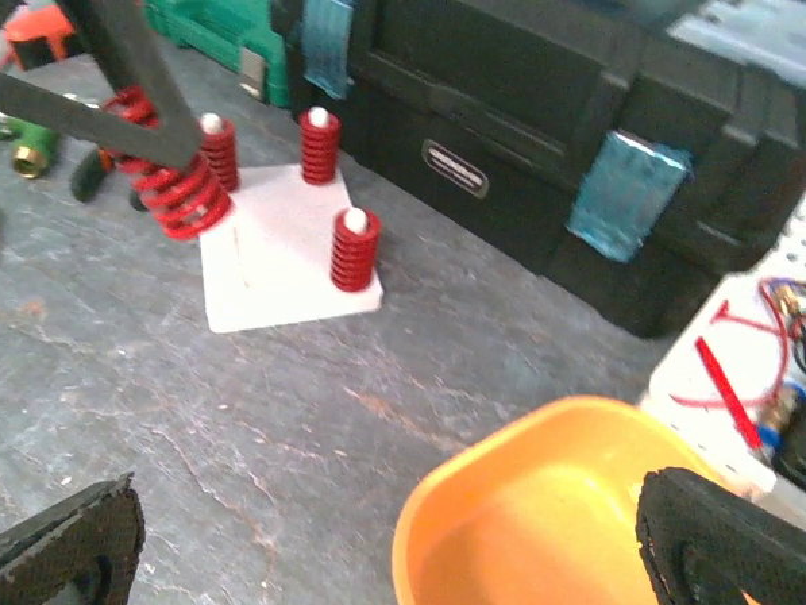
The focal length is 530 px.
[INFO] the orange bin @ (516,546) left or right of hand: right
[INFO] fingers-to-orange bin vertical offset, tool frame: down 0.160 m
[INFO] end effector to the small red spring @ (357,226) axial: 0.247 m
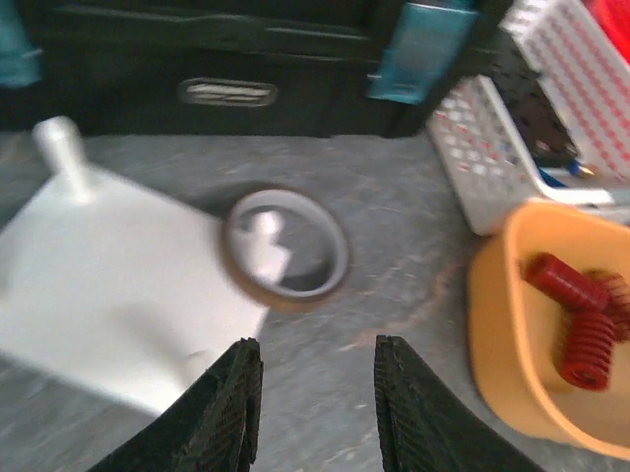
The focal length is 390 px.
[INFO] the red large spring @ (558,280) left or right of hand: right
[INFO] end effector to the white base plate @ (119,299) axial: 0.113 m
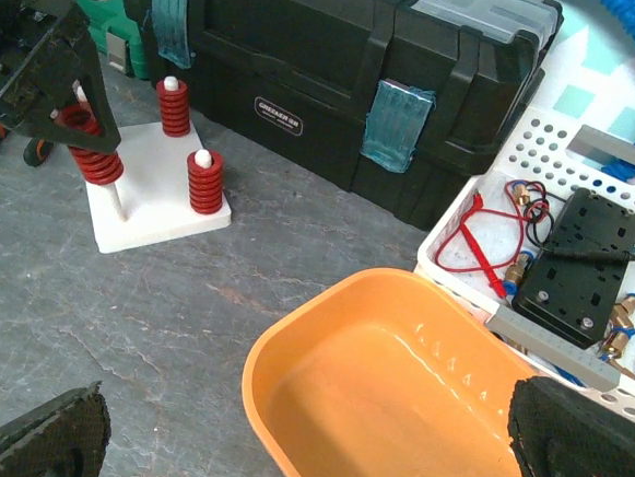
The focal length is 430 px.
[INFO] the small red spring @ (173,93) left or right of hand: left
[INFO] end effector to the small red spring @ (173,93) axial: 0.371 m
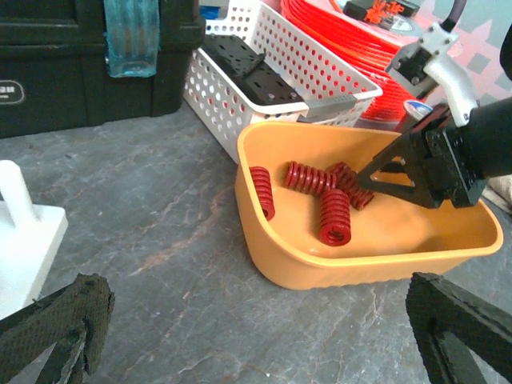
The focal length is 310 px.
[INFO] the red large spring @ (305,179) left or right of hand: right
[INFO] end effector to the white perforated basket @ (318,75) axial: 0.422 m
